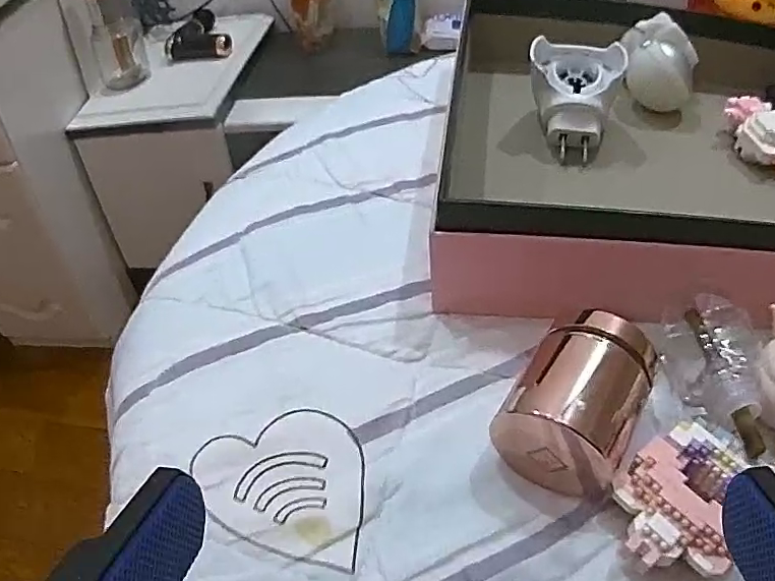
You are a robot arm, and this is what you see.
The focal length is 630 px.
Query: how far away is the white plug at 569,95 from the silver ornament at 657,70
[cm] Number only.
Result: 7.4
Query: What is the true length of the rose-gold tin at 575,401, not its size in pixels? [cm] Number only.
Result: 6.6
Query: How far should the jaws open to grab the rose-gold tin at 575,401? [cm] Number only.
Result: 4.2
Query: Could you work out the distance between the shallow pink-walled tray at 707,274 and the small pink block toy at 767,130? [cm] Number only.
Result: 14.7
